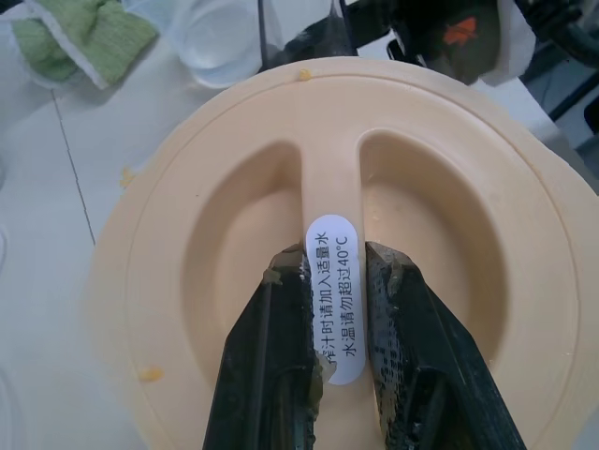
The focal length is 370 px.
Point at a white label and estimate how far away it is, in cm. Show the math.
Pixel: (332, 295)
Edges: (330, 214), (341, 384)
Size in the image = √((341 − 330)² + (384 − 214)²) = 170 px
True size ≈ 4.2 cm
Distance = focal length × true size / size in the image = 370 × 4.2 / 170 = 9.1 cm
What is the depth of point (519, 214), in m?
0.097
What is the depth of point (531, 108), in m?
0.269
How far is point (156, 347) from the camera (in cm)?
10.1
